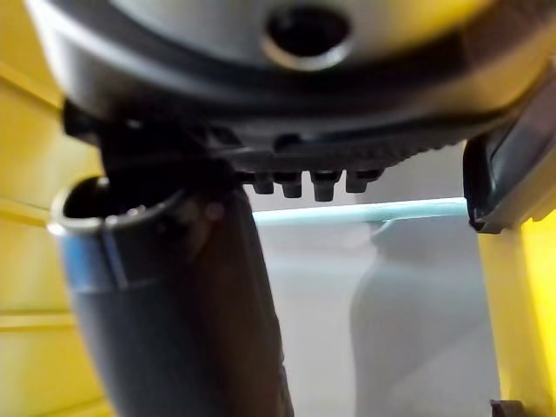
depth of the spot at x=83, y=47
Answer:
The spot at x=83, y=47 sits about 2.2 in away.
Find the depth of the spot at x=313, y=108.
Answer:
I'd say 2.7 in.
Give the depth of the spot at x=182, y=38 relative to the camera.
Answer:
2.7 in, roughly.
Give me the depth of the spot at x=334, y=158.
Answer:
Roughly 2.9 in.
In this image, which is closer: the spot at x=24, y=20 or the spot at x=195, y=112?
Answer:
Closer: the spot at x=195, y=112
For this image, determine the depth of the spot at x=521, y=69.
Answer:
It's roughly 2.0 in from the lens.
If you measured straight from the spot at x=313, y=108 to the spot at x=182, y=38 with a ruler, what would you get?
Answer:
Approximately 1.5 in.
